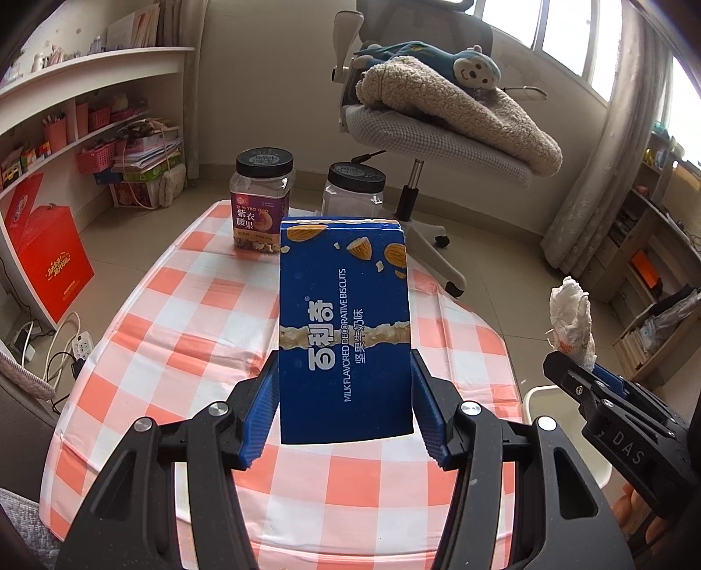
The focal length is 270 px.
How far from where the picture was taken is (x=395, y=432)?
99 mm

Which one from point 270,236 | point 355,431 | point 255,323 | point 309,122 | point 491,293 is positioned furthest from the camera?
point 309,122

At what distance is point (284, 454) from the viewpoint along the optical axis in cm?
24.3

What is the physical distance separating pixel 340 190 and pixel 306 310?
330mm

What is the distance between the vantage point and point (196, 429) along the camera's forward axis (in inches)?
2.46

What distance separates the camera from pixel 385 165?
120.8 centimetres

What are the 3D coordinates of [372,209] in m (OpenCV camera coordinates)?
(0.043, -0.127, 0.410)

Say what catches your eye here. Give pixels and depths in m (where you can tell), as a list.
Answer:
- orange-checked table (184, 333): 0.321 m
- blue biscuit box (344, 325): 0.106 m
- red box (48, 259)

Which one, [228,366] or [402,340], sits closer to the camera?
[402,340]

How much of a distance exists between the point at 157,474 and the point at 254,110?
1359 mm

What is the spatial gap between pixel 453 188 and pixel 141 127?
1521mm

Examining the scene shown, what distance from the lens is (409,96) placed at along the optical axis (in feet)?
1.348

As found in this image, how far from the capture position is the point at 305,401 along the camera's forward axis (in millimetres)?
98

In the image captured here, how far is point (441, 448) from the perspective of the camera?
6.4cm

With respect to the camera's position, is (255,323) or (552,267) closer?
(255,323)

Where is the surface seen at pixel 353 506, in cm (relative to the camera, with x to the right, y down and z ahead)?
(0.9, 22.0, 21.0)

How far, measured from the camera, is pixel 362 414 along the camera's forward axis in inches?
3.91

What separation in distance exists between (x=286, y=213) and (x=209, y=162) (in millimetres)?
1117
